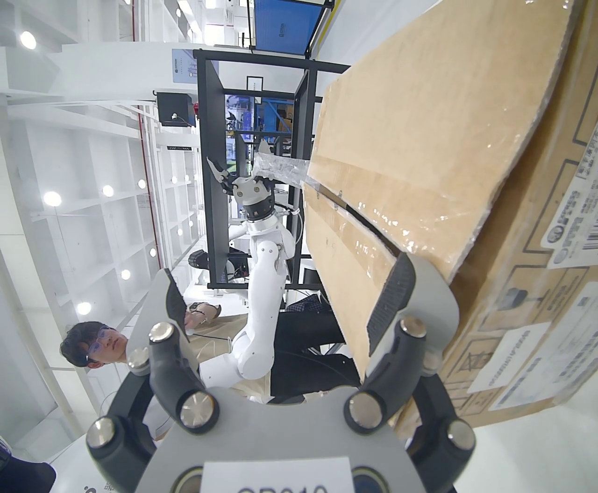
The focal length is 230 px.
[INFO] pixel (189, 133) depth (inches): 173.7
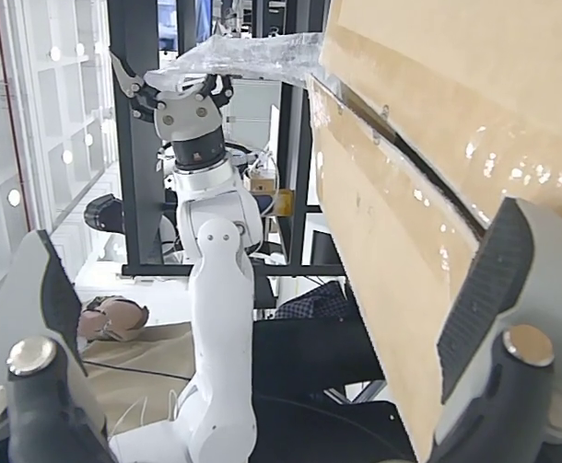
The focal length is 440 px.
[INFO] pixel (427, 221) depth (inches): 6.6
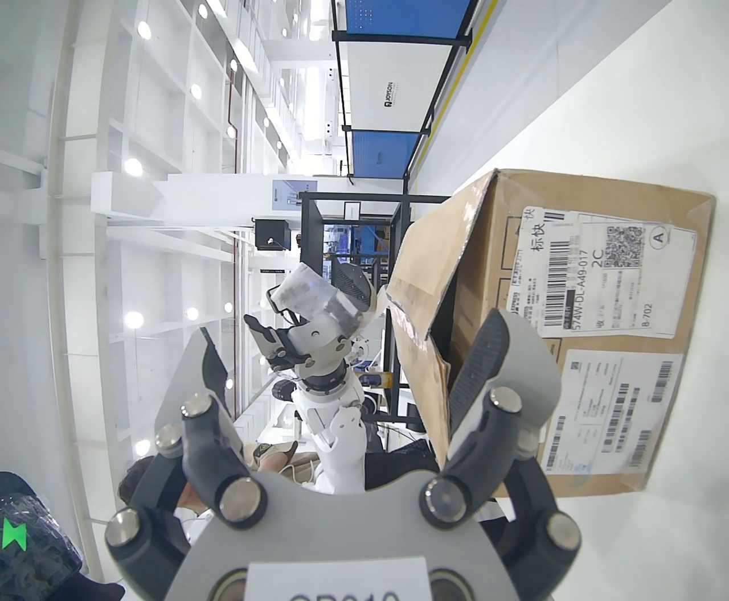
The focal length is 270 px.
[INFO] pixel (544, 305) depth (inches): 7.0
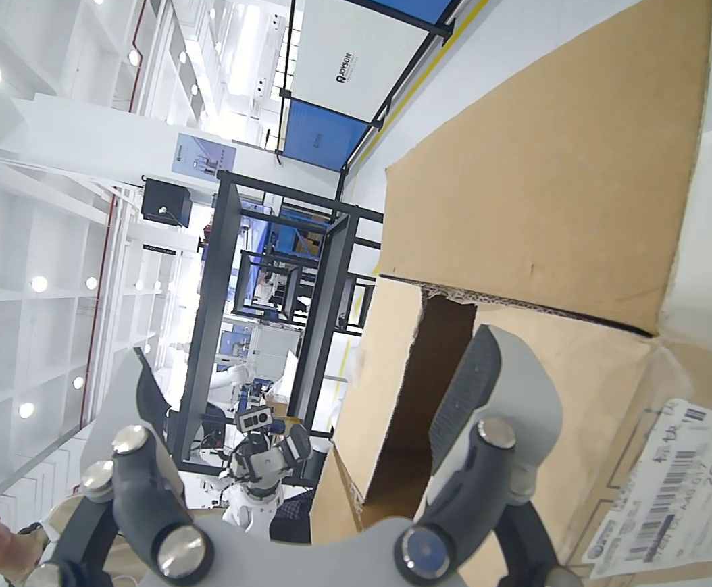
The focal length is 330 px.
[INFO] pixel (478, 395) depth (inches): 3.3
